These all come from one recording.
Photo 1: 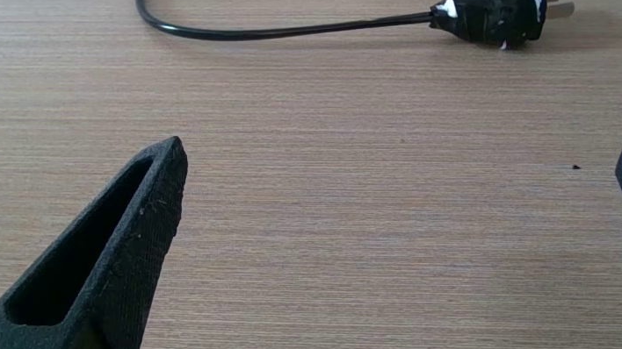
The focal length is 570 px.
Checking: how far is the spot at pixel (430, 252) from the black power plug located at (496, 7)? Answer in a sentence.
The actual distance between the spot at pixel (430, 252) and the black power plug located at (496, 7) is close to 4.3 in.
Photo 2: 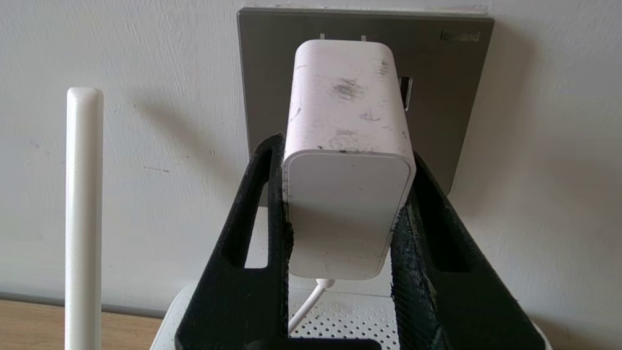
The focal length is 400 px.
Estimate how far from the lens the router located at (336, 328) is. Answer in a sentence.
The router located at (336, 328) is at a depth of 7.9 in.
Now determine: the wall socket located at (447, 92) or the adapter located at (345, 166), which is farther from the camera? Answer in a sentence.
In terms of distance to the camera, between the wall socket located at (447, 92) and the adapter located at (345, 166) the larger belongs to the wall socket.
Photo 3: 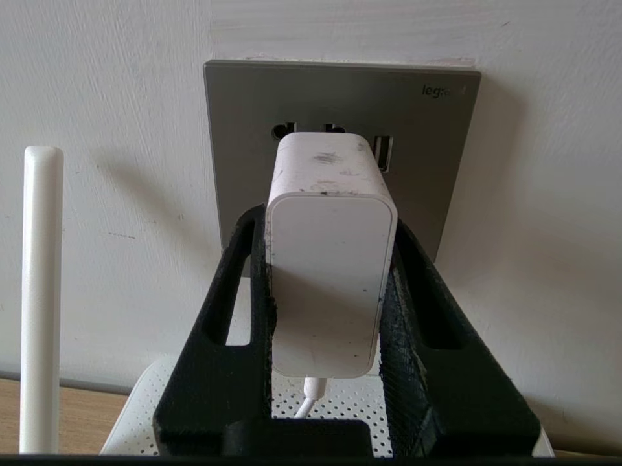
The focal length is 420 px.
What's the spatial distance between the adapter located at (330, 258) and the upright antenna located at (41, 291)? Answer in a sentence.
A string stretched from the adapter located at (330, 258) to the upright antenna located at (41, 291) would measure 4.6 in.
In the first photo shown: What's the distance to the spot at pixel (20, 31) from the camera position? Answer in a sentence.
From the lens, the spot at pixel (20, 31) is about 10.4 in away.
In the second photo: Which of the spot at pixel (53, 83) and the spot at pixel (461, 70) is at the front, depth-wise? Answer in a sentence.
Comparing how far the spot at pixel (53, 83) and the spot at pixel (461, 70) are from the camera, the nearer is the spot at pixel (461, 70).
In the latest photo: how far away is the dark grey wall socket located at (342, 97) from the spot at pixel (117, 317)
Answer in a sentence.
The Euclidean distance from the spot at pixel (117, 317) to the dark grey wall socket located at (342, 97) measures 6.1 in.
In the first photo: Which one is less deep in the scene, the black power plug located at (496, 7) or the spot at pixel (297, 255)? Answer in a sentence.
Of the black power plug located at (496, 7) and the spot at pixel (297, 255), the shallower in depth is the spot at pixel (297, 255).
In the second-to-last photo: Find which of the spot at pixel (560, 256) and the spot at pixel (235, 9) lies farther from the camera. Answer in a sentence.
Depth comparison of the spot at pixel (560, 256) and the spot at pixel (235, 9): the farther is the spot at pixel (560, 256).
